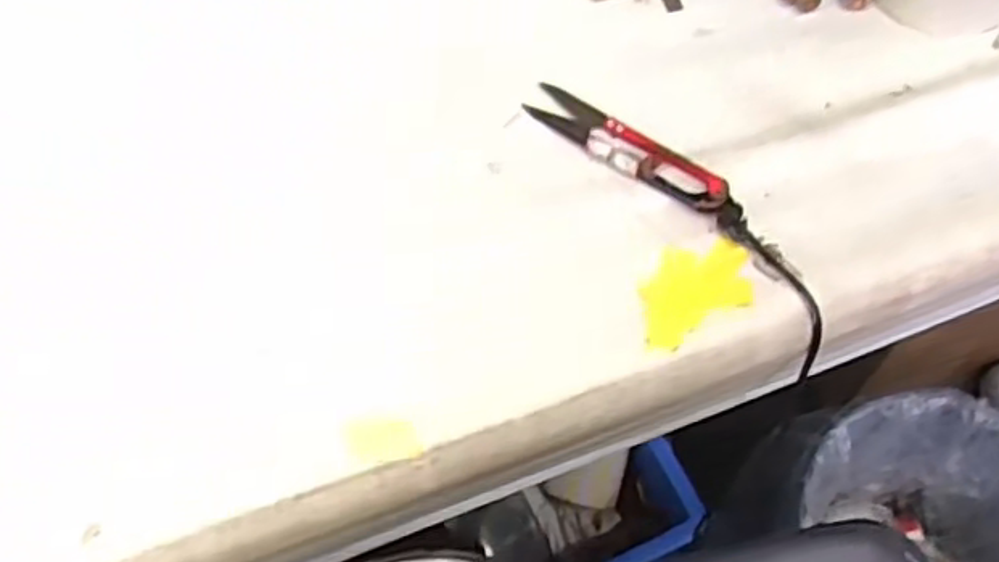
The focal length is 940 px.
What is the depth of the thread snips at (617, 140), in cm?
40.6
